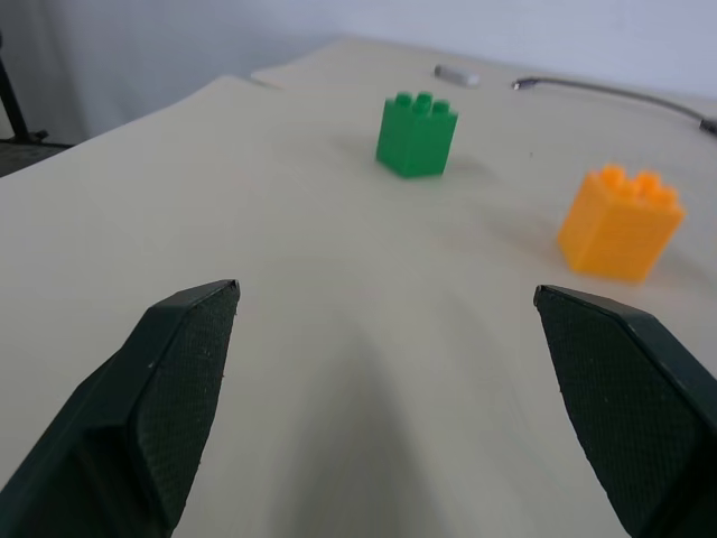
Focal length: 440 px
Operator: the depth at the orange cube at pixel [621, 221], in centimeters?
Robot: 20.1 cm.
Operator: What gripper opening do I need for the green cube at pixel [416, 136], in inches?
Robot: 1.8 in.
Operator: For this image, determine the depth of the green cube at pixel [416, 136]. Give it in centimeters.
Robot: 26.8 cm.
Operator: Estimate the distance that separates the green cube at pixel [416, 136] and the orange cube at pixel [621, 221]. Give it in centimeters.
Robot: 12.3 cm.
